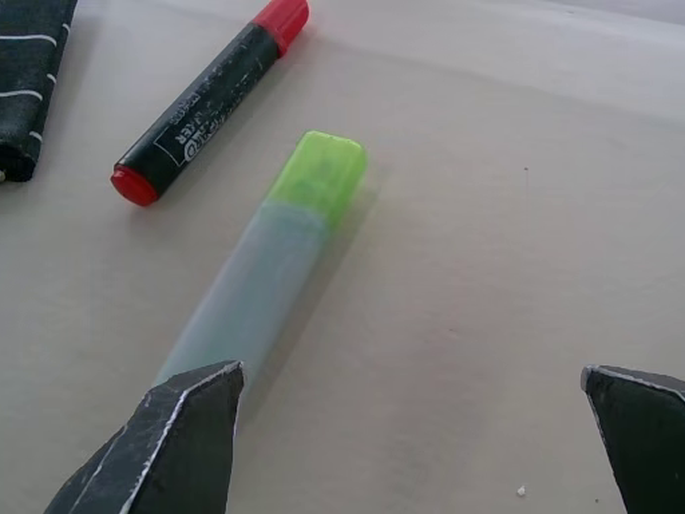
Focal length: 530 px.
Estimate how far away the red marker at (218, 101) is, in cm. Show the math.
Physical size ≈ 1.8 cm
Edge pixels: (195, 80), (231, 113)
Apparent size = √((231 - 195)² + (113 - 80)²) = 49 px
Depth = focal length × physical size / apparent size = 530 × 1.8 / 49 = 19.5 cm
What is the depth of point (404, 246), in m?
0.177
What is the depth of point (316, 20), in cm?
24.2
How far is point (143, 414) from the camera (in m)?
0.071
